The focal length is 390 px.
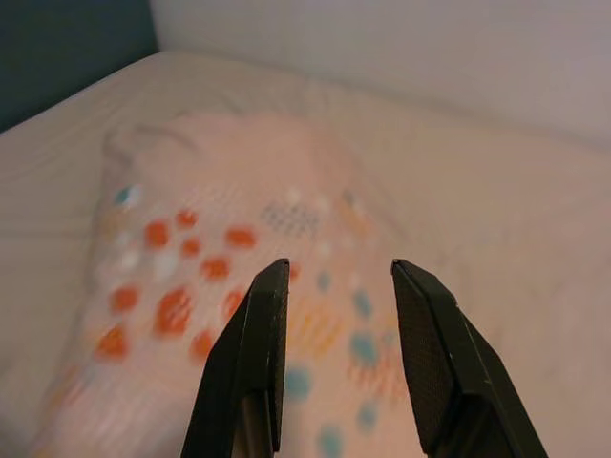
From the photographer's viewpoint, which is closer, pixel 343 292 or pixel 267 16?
pixel 343 292

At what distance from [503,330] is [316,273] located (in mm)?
290

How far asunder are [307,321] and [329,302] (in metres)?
0.030

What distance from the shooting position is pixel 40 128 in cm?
78.4

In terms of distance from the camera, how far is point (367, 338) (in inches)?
13.24

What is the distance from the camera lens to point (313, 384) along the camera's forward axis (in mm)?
294

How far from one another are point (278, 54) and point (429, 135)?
1.393ft

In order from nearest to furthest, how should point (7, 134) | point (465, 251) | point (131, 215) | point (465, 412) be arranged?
point (465, 412) → point (131, 215) → point (465, 251) → point (7, 134)

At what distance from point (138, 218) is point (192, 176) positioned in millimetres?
75

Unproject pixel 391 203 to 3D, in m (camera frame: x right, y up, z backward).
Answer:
(0.145, 0.040, -0.657)

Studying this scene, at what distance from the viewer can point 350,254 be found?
1.325 ft

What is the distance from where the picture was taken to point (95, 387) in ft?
0.935

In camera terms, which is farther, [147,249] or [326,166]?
[326,166]

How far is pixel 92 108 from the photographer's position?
0.828 metres

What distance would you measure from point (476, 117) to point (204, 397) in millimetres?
936

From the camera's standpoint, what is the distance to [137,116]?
31.88 inches

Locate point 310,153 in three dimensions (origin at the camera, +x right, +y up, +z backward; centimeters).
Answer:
(0.6, 10.0, -52.1)

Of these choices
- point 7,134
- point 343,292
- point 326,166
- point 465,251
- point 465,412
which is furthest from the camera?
point 7,134

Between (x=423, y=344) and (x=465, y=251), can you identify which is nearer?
(x=423, y=344)

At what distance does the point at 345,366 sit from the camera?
0.310 metres

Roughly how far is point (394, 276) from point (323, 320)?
0.231m

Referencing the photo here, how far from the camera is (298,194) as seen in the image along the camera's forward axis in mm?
441

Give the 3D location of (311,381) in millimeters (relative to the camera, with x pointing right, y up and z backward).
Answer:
(4, -117, -295)
